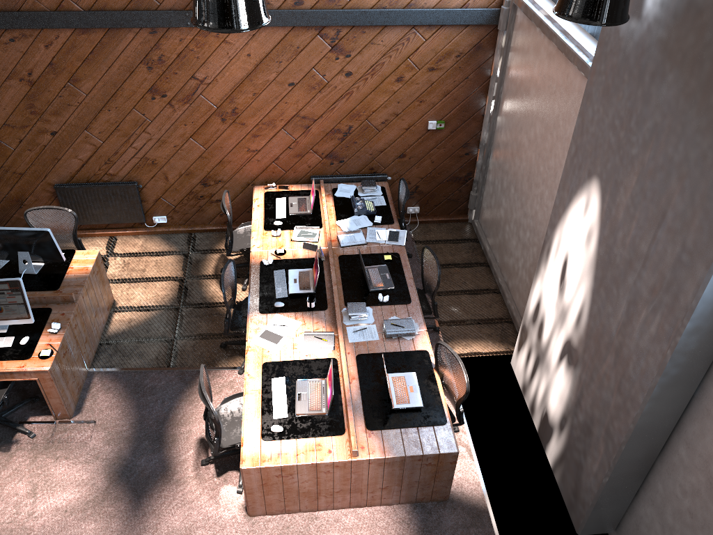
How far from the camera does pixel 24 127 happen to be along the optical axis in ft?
23.8

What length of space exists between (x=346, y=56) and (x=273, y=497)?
4.81m

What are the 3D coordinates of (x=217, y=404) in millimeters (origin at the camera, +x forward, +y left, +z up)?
(6157, 1385, -1364)

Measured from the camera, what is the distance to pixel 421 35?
704cm

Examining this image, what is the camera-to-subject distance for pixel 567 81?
563 centimetres

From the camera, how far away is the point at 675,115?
353 cm

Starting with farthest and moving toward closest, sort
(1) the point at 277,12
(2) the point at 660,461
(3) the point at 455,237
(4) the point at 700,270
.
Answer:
(3) the point at 455,237 → (1) the point at 277,12 → (2) the point at 660,461 → (4) the point at 700,270

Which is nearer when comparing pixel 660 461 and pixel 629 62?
pixel 629 62

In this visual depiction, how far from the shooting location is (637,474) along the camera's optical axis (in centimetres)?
455

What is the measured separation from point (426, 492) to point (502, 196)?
3.77 m

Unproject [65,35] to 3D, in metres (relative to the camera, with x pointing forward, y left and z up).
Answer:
(6.65, 3.14, 2.50)

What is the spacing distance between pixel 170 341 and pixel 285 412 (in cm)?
222

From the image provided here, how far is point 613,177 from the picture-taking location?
4.24 m

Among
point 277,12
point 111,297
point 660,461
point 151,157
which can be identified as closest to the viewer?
point 660,461

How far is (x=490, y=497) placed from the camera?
5.47m

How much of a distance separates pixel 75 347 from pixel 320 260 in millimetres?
2631

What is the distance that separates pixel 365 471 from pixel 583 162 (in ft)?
9.73

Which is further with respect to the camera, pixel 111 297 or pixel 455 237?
pixel 455 237

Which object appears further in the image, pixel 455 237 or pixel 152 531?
pixel 455 237

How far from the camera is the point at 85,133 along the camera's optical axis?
7.37m

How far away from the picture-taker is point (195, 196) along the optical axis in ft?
26.5

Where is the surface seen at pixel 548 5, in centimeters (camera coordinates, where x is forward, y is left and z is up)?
(617, -192, 262)

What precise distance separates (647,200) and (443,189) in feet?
15.3
